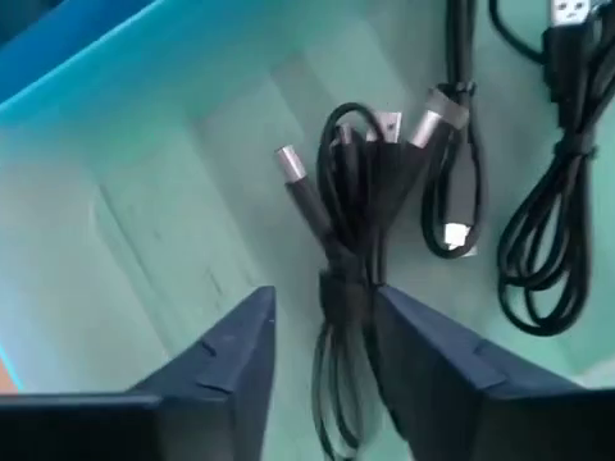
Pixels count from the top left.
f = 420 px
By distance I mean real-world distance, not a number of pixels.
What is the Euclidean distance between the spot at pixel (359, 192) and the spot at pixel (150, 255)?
About 9.7 centimeters, straight-line.
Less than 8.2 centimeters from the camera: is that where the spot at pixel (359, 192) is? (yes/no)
No.
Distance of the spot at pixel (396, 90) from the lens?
Approximately 17.1 centimeters.
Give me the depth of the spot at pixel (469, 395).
6.2 centimeters.
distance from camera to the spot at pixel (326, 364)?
17.3 centimeters from the camera.
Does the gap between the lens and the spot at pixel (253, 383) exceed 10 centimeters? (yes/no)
No.
